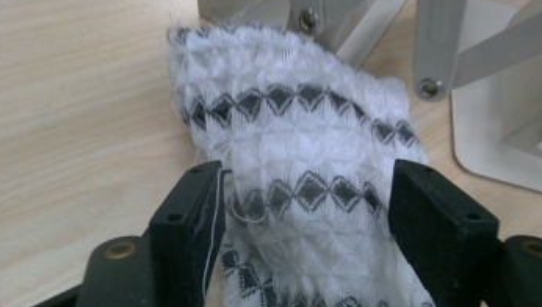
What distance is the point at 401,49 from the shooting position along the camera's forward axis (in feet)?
0.628

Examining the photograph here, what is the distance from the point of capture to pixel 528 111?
130 millimetres

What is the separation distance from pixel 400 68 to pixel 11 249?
19.1cm

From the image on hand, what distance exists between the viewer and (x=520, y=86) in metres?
0.136

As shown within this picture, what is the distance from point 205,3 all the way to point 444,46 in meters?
0.115

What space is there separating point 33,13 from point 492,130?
0.770 feet

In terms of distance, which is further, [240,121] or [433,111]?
[433,111]

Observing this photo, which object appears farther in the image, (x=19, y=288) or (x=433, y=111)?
(x=433, y=111)

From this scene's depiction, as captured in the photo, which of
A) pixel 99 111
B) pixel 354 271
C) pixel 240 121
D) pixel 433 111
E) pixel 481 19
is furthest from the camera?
pixel 481 19

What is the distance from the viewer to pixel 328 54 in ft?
0.424

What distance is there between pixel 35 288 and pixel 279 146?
0.313ft

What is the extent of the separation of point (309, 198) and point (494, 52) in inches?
3.08

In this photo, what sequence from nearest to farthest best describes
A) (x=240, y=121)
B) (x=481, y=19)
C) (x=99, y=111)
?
(x=240, y=121) → (x=99, y=111) → (x=481, y=19)

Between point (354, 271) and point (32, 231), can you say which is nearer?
point (354, 271)

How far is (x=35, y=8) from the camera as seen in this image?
16.8 centimetres

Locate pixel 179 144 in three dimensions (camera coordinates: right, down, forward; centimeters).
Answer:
(-3.9, -0.4, 14.5)

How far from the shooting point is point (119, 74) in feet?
0.516

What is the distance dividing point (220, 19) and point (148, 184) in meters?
0.094

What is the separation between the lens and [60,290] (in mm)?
113

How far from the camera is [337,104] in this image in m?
0.105

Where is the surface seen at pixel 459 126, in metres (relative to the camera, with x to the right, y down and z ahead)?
(0.095, -0.014, 0.170)

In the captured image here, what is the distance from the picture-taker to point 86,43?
0.163 metres

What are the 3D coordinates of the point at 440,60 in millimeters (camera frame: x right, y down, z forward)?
(58, -32, 115)
